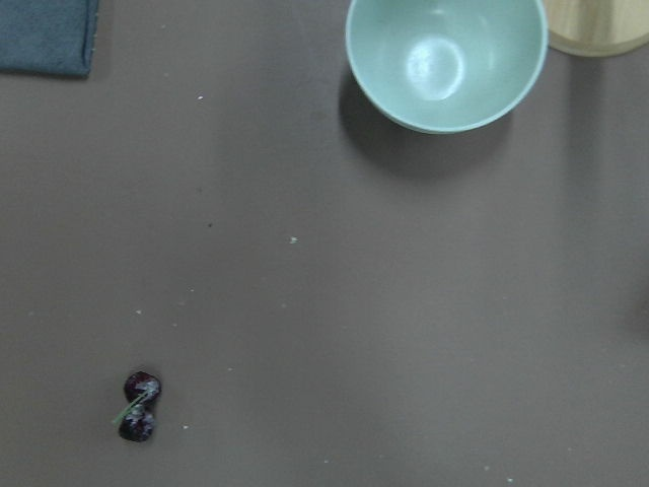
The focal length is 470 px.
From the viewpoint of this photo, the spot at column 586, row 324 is 0.36 m away.
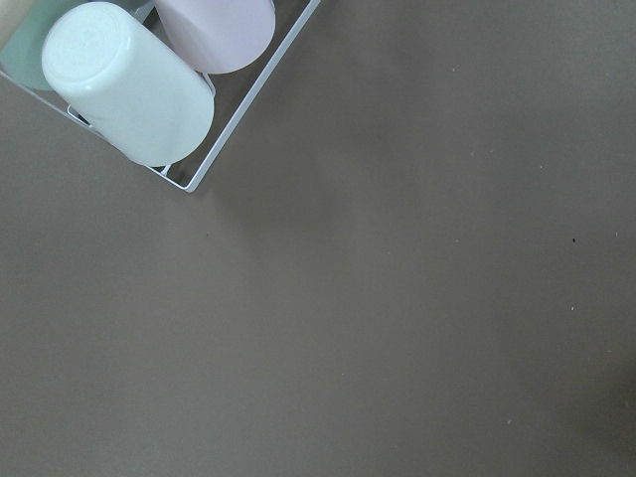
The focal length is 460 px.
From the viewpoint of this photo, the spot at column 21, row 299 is 0.40 m away.
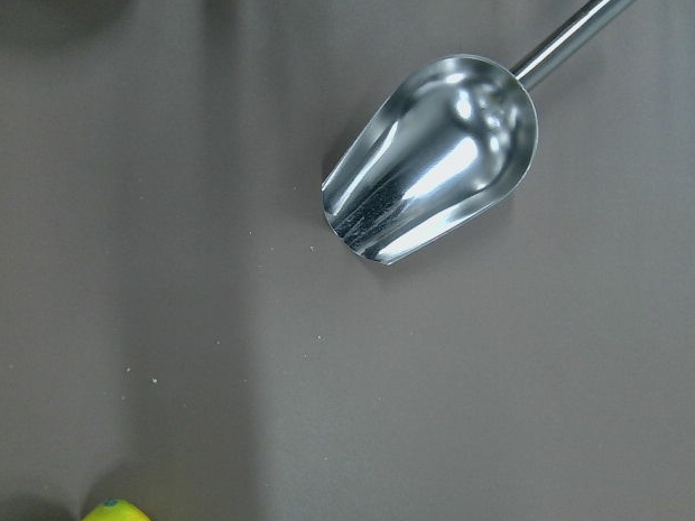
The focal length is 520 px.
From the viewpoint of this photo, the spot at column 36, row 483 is 0.36 m away.
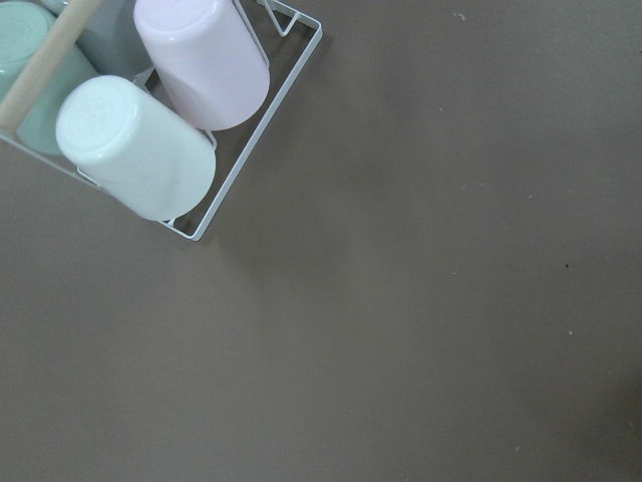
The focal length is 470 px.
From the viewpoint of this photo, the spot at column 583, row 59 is 0.41 m away.
